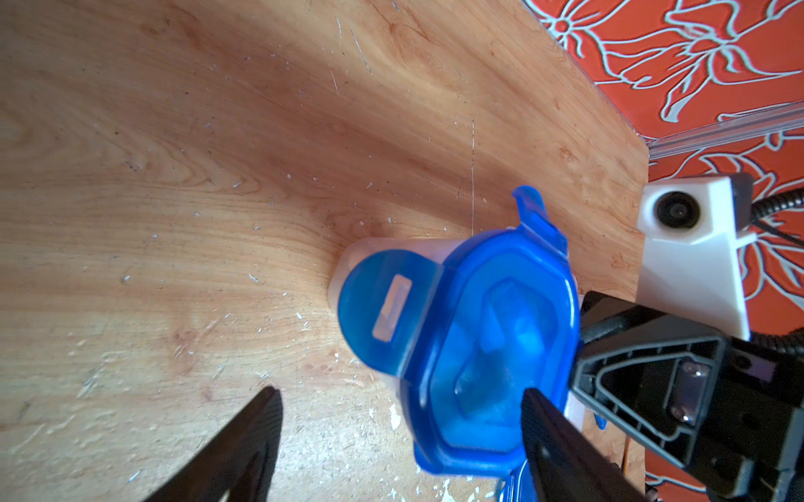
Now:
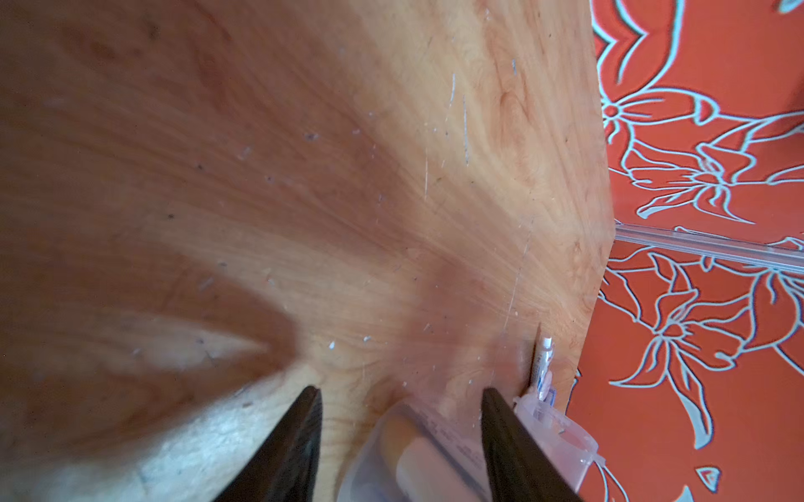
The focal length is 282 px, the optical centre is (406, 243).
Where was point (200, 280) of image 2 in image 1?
[203, 123]
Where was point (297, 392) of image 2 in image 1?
[270, 198]
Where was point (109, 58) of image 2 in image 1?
[155, 33]
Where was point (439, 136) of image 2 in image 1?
[337, 55]
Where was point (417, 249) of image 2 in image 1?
[341, 127]
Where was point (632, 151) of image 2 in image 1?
[608, 54]
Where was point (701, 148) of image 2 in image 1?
[671, 18]
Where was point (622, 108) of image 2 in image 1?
[569, 19]
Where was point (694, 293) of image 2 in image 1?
[769, 178]
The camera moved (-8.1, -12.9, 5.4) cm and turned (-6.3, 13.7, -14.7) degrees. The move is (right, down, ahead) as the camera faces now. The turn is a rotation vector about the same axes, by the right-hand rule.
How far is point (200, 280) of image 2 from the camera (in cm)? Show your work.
Same point in image 1: (203, 123)
Lens distortion: small
Without the rotation = (203, 123) rotated by (6.3, -13.7, 14.7) degrees = (113, -25)
Disparity in y = -25 - 280 = -305 px
Pixels from centre = -25 - 243 = -268 px
Depth = (focal length * move down - pixels from centre * move ahead) / disparity = (282 * (-12.9) - (-268) * 5.4) / (-305) = (-3637.8 - (-1447.2)) / (-305) = -2190.6 / (-305) = 7.2 cm
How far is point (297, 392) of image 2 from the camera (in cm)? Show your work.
Same point in image 1: (270, 198)
Lens distortion: small, but non-square pixels can throw off triangulation
Estimated depth: about 10.7 cm
